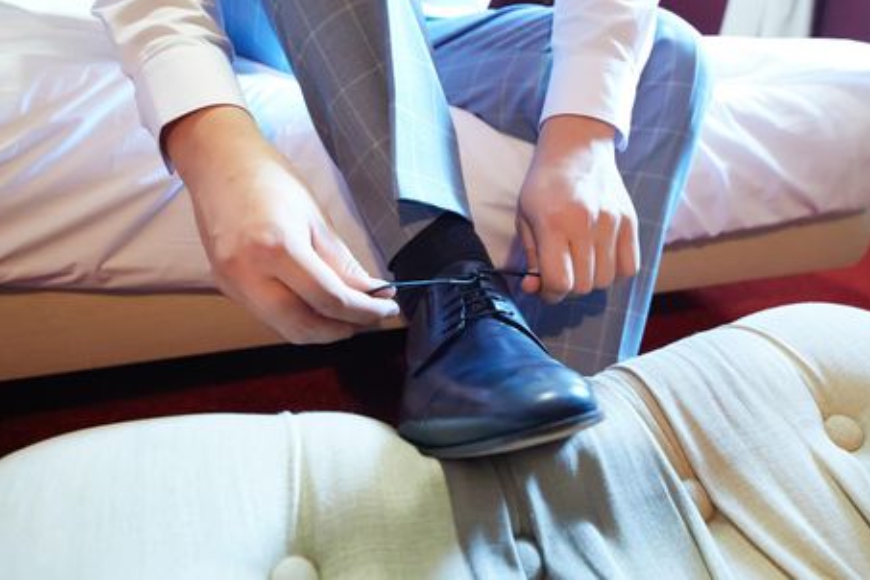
The estimated depth of the black leather dress shoe from the camera is 49.8 centimetres.
Relative to the camera, the surface at (242, 442) sits at a depth of 45.9 centimetres.
Weighing the surface at (106, 275) against the surface at (375, 0) for camera distance, the nearer is the surface at (375, 0).
